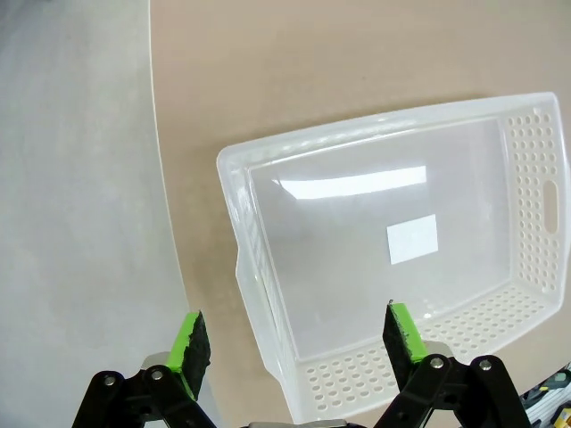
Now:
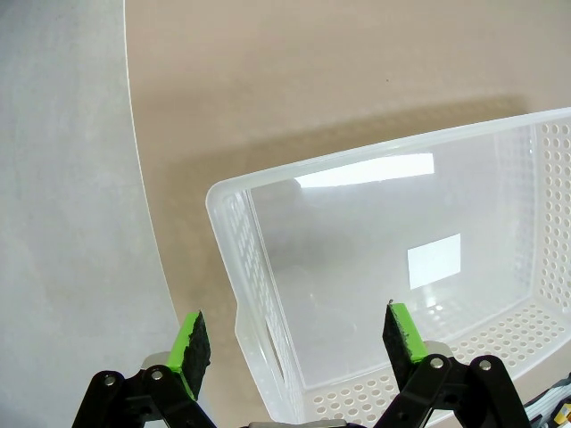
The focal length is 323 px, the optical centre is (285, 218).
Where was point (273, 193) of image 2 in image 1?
[269, 176]
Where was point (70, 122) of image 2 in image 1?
[78, 135]
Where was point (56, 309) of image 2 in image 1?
[59, 318]
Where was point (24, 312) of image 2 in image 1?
[27, 320]
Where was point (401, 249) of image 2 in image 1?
[381, 227]
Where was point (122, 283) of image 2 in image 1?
[125, 292]
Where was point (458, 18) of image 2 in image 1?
[426, 29]
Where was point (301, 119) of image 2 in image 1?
[292, 115]
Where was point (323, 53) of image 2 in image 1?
[310, 62]
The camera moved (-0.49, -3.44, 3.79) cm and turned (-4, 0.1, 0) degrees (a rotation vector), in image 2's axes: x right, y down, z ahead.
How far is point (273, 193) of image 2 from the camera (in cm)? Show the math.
Same point in image 1: (269, 176)
Lens distortion: small
With the camera's turn undone = (269, 176) rotated by (4, -0.1, 0) degrees = (268, 153)
Disparity in y = 153 - 193 = -40 px
Pixels from centre = 153 - 218 = -65 px
Depth = (focal length × move down - pixels from centre × move ahead) / disparity = (323 × (-3.44) - (-65) × 3.79) / (-40) = (-1111.12 - (-246.35)) / (-40) = -864.77 / (-40) = 21.6 cm
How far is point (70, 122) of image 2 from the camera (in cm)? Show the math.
Same point in image 1: (78, 135)
Lens distortion: too large to triangulate
Estimated depth ≈ 91.9 cm
